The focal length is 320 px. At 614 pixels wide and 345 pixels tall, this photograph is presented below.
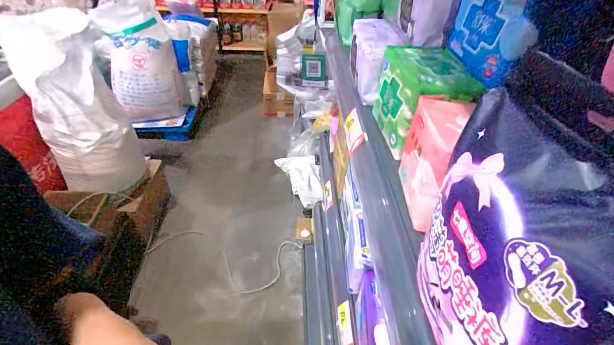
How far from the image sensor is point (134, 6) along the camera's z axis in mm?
2002

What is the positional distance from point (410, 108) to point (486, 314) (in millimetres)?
256

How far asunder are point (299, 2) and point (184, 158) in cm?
145.5

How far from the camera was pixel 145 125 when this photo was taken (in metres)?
2.23

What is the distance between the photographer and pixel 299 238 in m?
1.58

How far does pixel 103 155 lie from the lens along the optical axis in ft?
4.36

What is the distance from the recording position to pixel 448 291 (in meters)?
0.20

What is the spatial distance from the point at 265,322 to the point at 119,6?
2079 millimetres

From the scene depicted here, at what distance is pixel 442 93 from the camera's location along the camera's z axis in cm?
35.4

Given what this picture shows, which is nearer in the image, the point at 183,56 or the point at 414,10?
the point at 414,10

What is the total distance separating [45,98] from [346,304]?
4.157ft

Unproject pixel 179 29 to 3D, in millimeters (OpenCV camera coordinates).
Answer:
(-830, -932, 2096)

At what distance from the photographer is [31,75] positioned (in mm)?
1122

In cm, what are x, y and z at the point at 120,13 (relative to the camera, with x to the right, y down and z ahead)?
(-120.5, -102.9, 207.9)

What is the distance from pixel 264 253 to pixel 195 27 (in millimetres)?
1931

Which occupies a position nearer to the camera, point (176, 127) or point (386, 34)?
point (386, 34)

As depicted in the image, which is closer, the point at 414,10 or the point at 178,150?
the point at 414,10

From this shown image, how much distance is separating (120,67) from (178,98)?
1.224 feet

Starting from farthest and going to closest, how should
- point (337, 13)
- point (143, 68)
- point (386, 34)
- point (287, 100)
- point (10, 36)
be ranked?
point (287, 100) → point (143, 68) → point (10, 36) → point (337, 13) → point (386, 34)

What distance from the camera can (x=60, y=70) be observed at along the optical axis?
3.676ft

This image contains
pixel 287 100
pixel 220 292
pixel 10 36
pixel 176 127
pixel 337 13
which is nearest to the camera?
pixel 337 13

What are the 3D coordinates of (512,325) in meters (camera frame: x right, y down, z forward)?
(0.098, 0.073, 0.153)

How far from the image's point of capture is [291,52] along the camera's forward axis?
0.99 m
